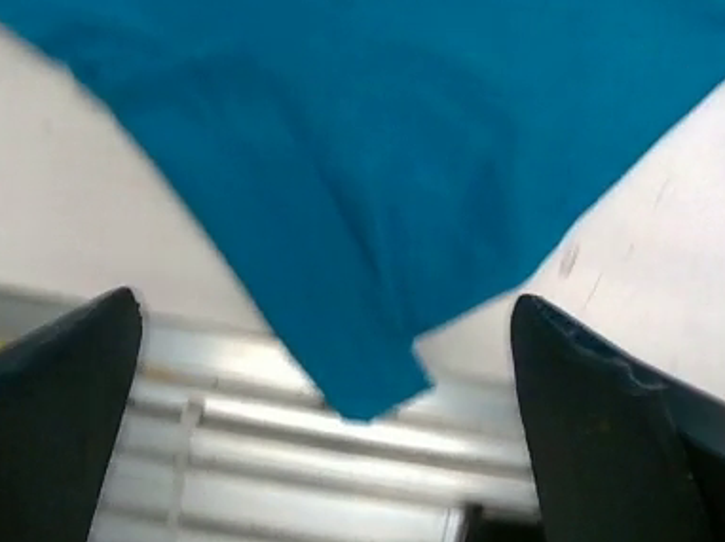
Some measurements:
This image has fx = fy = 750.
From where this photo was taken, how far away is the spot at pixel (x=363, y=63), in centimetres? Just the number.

28.8

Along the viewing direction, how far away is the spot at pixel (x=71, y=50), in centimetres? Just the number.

28.5

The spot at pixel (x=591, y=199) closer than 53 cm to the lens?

yes

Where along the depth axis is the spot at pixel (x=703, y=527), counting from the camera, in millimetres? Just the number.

69

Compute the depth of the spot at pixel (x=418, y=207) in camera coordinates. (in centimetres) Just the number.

29.9

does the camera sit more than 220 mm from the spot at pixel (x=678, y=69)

yes

